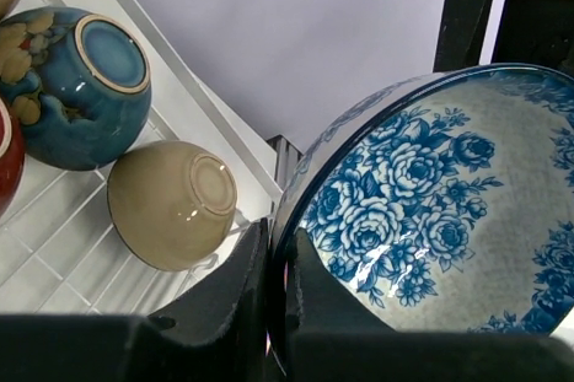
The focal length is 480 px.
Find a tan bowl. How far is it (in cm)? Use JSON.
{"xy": [171, 193], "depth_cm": 35.9}
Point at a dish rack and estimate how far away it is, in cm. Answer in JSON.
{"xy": [53, 256], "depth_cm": 36.0}
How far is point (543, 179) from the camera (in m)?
0.174
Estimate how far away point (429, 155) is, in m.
0.174
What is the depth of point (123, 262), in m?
0.410
